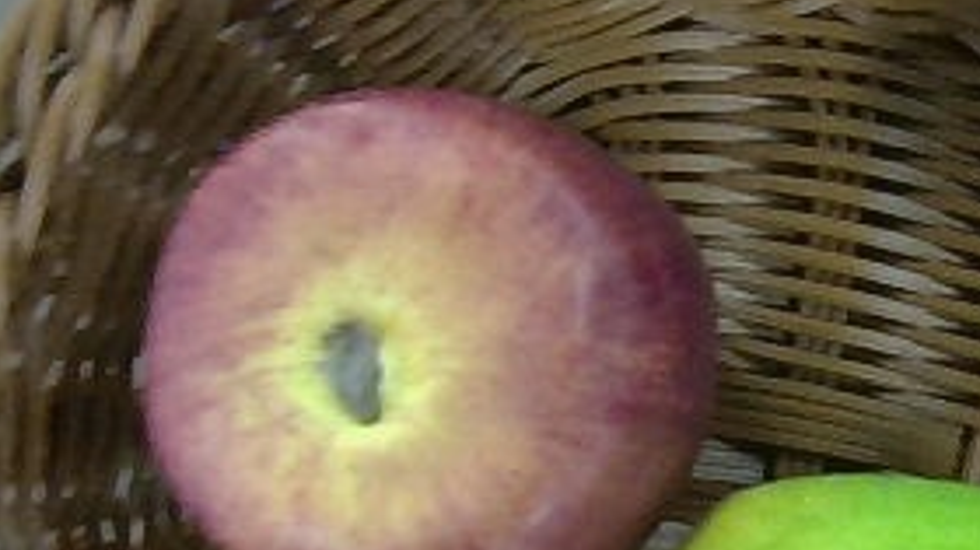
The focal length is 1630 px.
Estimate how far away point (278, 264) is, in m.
0.195
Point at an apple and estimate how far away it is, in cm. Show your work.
Location: (428, 394)
Opposite edges: (153, 295), (700, 431)
Apparent size = √((700 - 153)² + (431 - 295)²) = 564 px
True size ≈ 6.9 cm
Depth = focal length · true size / apparent size = 1630 · 6.9 / 564 = 19.9 cm
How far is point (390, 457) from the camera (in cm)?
19.3
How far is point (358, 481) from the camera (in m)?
0.193
